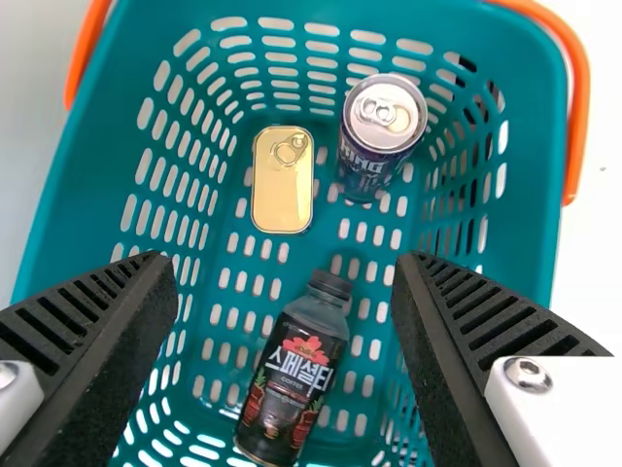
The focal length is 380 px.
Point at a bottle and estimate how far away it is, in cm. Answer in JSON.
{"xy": [307, 341], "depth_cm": 30.9}
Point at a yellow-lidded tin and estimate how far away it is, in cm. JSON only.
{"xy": [282, 204], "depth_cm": 34.4}
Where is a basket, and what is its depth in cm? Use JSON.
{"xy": [187, 77], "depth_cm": 28.5}
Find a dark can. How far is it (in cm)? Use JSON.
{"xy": [385, 107], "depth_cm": 24.7}
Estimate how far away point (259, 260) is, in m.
0.391
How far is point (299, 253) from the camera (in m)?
0.389
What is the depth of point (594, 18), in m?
0.266
